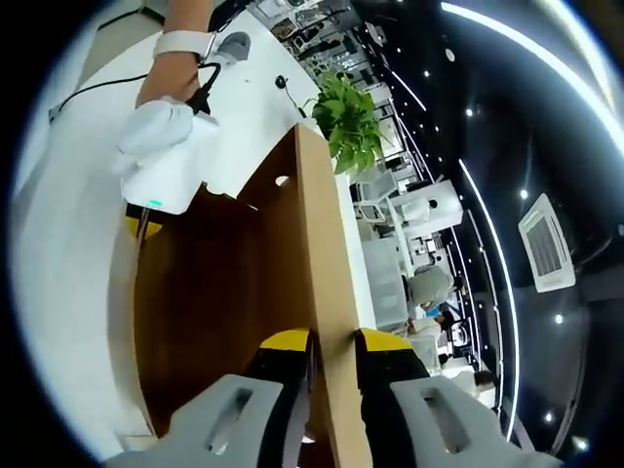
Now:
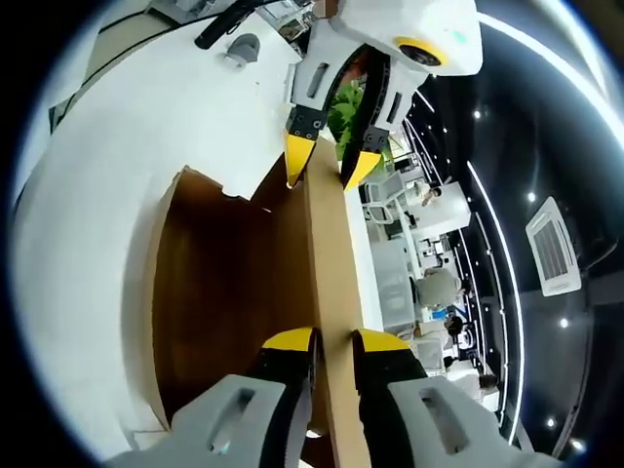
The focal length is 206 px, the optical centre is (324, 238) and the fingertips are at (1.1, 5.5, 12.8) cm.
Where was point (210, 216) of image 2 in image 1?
[193, 215]
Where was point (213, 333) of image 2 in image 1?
[200, 334]
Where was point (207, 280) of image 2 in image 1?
[192, 280]
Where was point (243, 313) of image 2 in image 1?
[229, 313]
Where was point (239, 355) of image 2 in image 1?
[227, 356]
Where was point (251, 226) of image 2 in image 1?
[237, 225]
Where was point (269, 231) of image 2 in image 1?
[257, 230]
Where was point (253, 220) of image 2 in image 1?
[239, 219]
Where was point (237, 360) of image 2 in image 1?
[225, 361]
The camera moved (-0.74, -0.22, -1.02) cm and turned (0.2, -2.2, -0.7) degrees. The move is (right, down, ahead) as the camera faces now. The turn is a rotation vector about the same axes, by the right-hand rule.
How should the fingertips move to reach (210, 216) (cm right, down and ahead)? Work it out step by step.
In image 1: (193, 215)
Lens distortion: too large to triangulate
Depth ≈ 26.8 cm
Right of the camera ≈ -16.9 cm
Down from the camera ≈ -3.2 cm
From the fingertips = (right, down, depth) − fingertips = (-16.9, -3.2, 26.8) − (1.1, 5.5, 12.8) = (-18.0, -8.7, 14.0) cm
Between the fingers? no
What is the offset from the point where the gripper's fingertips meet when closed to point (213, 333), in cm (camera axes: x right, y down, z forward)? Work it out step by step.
In image 1: (200, 334)
Lens distortion: too large to triangulate
Depth ≈ 24.4 cm
Right of the camera ≈ -16.3 cm
Down from the camera ≈ 13.9 cm
From the fingertips = (right, down, depth) − fingertips = (-16.3, 13.9, 24.4) − (1.1, 5.5, 12.8) = (-17.4, 8.4, 11.6) cm
Between the fingers? no
